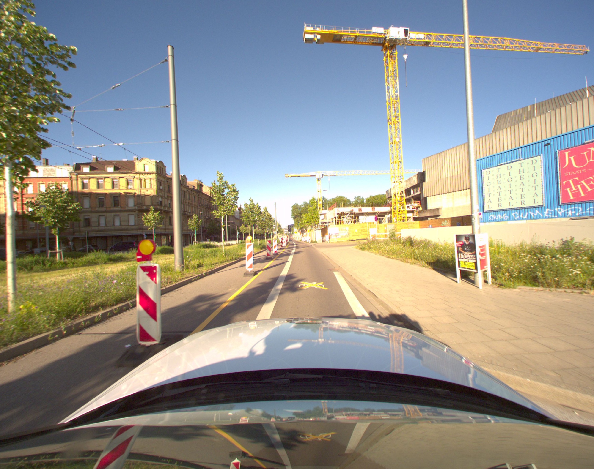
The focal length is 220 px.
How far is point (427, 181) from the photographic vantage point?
50283 millimetres

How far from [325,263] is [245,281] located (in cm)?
568

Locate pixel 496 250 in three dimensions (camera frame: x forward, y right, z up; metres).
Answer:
(7.72, 6.77, -0.61)

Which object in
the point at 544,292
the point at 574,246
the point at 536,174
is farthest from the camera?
the point at 536,174

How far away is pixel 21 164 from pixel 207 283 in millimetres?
4967

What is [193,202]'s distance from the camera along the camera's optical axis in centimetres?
6704

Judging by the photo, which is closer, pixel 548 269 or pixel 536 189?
pixel 548 269

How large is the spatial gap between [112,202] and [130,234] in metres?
8.39

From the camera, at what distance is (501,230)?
32.3 ft

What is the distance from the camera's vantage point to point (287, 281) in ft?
24.7

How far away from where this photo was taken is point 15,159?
4.17 m

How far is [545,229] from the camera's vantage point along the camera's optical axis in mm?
8136

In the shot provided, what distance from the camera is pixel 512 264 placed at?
624cm

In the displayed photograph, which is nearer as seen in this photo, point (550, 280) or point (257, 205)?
point (550, 280)

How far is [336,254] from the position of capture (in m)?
15.4

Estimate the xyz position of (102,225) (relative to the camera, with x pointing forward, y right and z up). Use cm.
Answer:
(4692, -4192, 153)

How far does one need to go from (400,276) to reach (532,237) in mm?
6052

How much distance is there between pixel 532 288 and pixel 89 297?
941cm

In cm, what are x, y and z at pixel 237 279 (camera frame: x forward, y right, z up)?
(822, -235, -168)

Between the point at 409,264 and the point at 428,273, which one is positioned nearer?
the point at 428,273

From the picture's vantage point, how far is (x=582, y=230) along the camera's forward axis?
711 centimetres

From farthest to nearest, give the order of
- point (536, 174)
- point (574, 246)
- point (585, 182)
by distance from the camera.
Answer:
point (536, 174) > point (585, 182) > point (574, 246)

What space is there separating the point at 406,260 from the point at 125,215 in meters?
56.4
